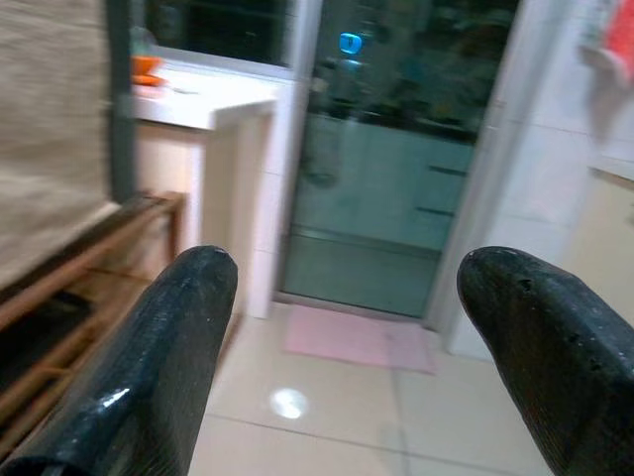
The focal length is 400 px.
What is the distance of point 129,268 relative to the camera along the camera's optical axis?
81.0 cm

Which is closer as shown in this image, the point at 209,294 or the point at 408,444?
the point at 209,294

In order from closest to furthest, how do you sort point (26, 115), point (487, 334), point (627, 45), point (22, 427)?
point (487, 334)
point (26, 115)
point (22, 427)
point (627, 45)

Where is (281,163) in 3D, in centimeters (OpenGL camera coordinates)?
(-9.8, 21.8, -121.8)

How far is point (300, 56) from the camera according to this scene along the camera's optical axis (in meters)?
1.156

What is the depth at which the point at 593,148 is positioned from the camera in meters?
1.107

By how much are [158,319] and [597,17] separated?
1.249m

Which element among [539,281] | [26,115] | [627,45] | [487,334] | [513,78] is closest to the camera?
[539,281]

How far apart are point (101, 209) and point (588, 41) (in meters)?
1.165

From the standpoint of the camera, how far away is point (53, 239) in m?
0.434

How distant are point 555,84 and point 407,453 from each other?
103.8 cm

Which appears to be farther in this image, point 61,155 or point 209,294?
point 61,155

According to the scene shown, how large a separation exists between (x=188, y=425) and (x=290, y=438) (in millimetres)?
1053

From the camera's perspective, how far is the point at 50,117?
1.325 feet

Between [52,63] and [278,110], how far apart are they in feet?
2.663

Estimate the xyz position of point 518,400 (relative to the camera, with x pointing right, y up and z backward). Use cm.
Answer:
(4.3, -3.5, -8.5)

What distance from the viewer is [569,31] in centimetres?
101.4

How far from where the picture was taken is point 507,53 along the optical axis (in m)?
1.165

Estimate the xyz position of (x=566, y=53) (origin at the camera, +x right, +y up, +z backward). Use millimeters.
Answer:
(652, 472, -1038)

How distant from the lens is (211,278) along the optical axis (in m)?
0.083

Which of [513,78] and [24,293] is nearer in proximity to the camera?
[24,293]

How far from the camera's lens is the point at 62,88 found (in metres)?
0.415

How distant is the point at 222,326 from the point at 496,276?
0.195 ft
